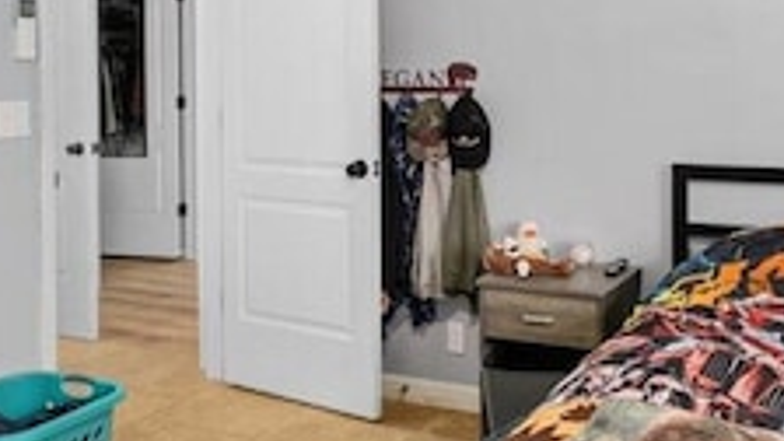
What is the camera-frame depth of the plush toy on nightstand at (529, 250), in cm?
340.2
